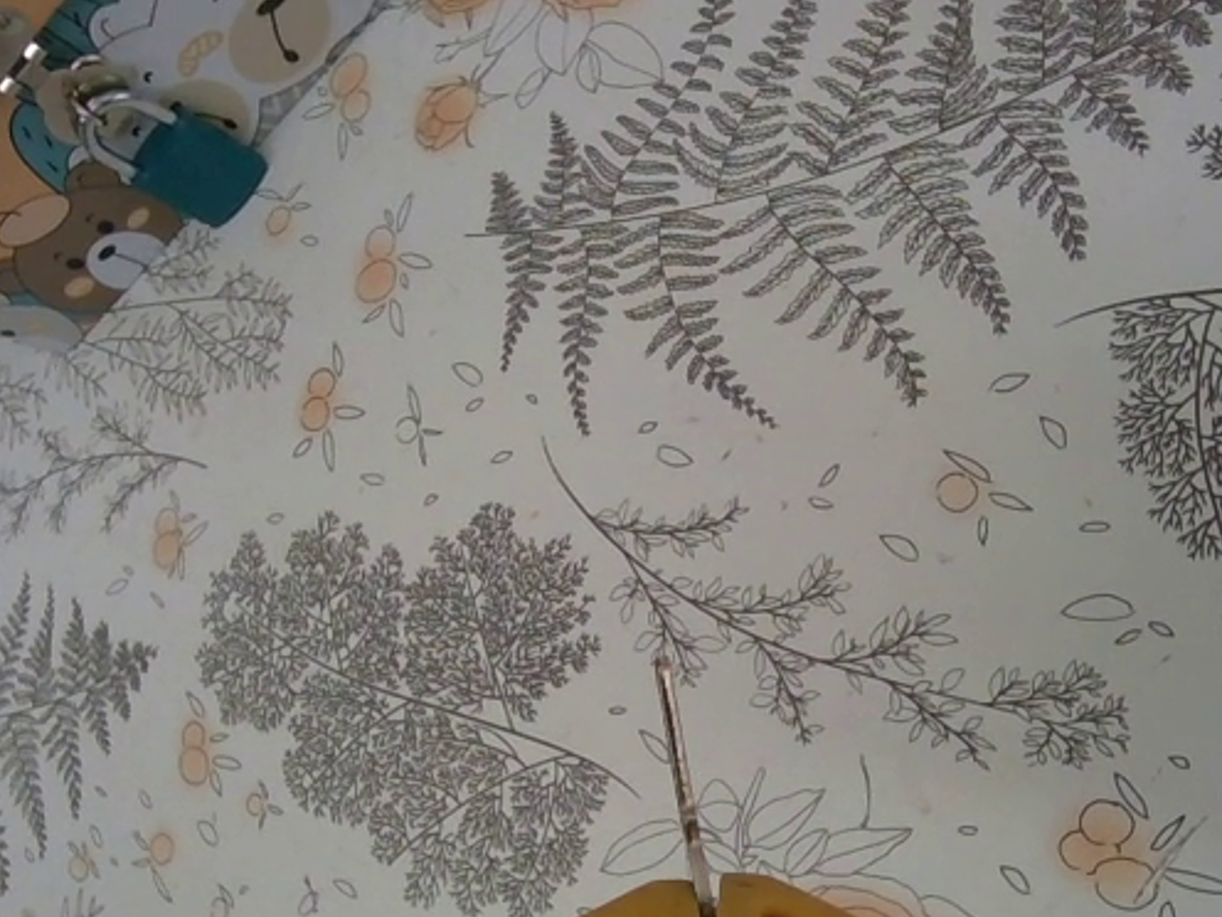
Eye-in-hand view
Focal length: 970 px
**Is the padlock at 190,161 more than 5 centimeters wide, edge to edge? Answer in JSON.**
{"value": false}

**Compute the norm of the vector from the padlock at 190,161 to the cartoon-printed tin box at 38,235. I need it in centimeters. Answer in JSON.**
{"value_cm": 4.8}

